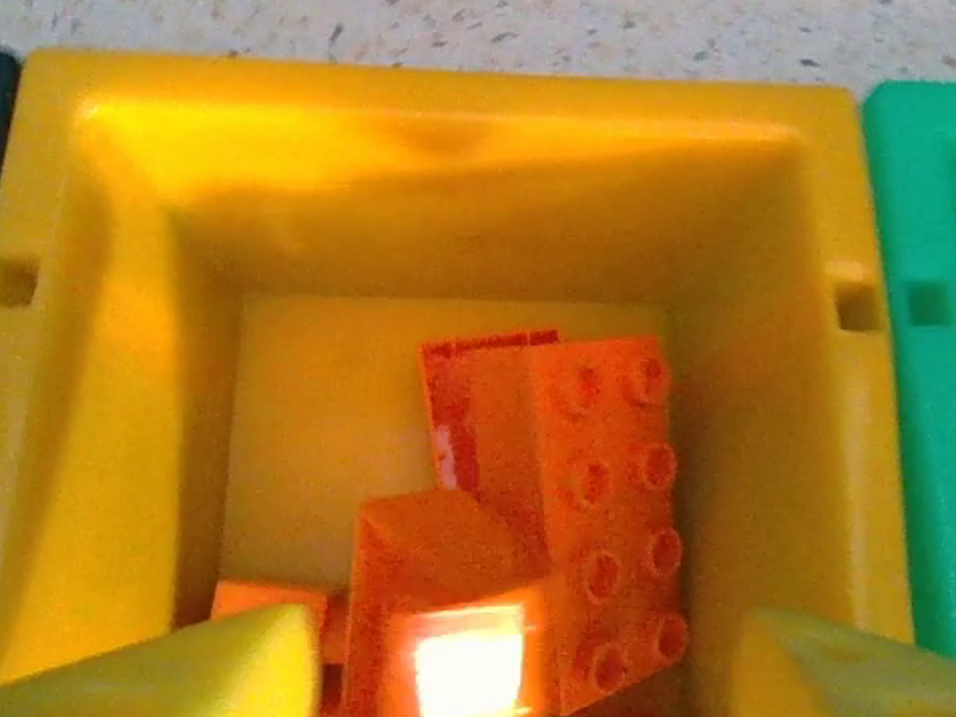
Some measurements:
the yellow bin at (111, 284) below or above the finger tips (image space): above
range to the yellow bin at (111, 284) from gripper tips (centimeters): 7.9
